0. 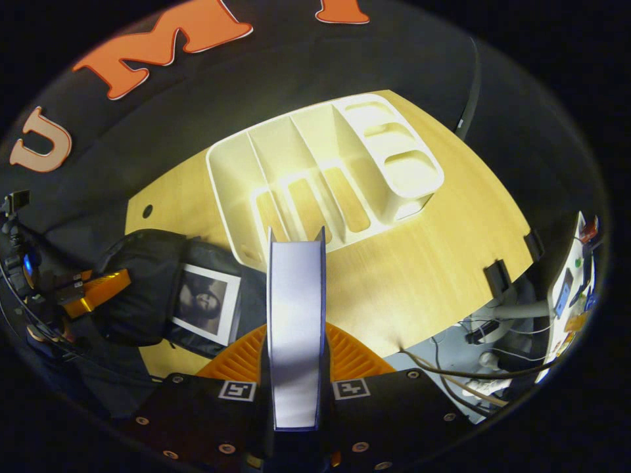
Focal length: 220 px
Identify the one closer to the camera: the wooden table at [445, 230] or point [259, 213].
wooden table at [445, 230]
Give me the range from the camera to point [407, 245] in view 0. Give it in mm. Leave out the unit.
385
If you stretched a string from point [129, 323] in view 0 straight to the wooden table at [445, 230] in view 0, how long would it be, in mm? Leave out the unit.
657
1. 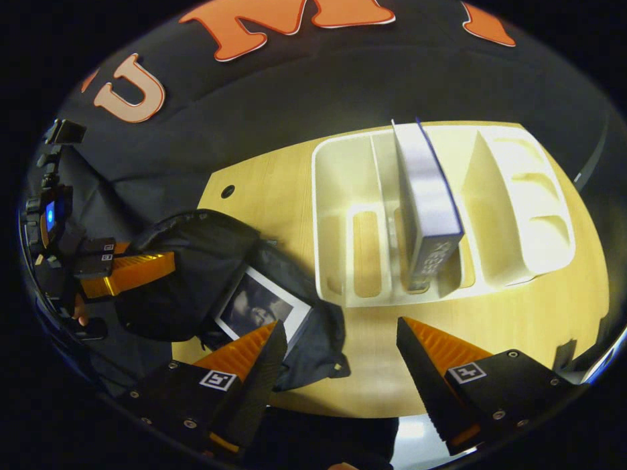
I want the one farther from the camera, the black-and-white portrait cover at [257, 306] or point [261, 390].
black-and-white portrait cover at [257, 306]
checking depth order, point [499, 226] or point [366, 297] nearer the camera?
point [499, 226]
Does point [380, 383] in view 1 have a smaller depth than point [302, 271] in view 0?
no
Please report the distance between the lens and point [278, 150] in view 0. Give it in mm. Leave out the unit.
385
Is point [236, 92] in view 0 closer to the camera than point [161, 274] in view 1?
no
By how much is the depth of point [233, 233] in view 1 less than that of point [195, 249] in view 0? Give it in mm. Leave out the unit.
103
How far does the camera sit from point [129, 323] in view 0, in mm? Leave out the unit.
242
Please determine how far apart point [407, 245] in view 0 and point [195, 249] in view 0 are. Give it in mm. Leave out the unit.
442
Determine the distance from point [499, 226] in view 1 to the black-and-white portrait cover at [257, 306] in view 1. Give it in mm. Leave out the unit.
420
